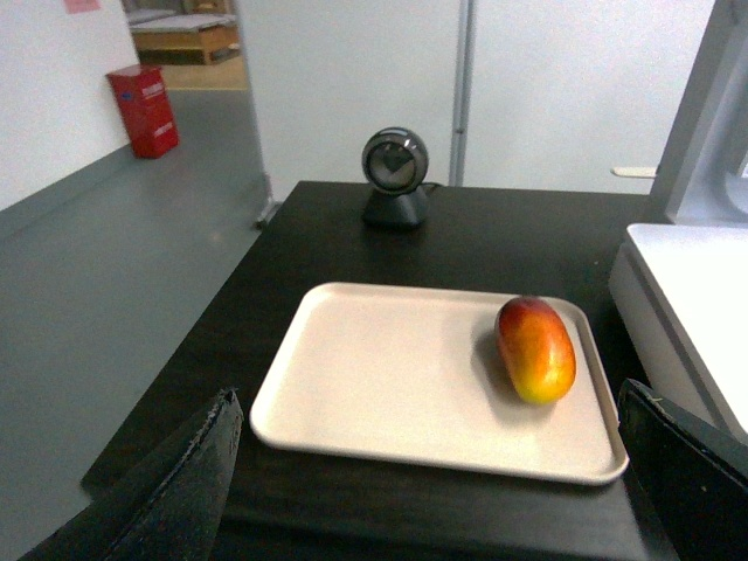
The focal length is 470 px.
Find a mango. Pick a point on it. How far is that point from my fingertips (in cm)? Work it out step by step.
Where the fingertips would meet: at (426, 397), depth ≈ 10.0 cm
Mango: at (535, 348), depth ≈ 38.6 cm
Ahead = object depth − fingertip depth = 38.6 − 10.0 = 28.6 cm
Right of the fingertips ≈ 11.5 cm
Down from the fingertips ≈ 2.5 cm
Total distance = √(ahead² + right² + down²) = √(28.6² + 11.5² + 2.5²) = 30.9 cm
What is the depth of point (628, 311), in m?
0.451
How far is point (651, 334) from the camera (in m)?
0.397
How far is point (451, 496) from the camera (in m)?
0.341
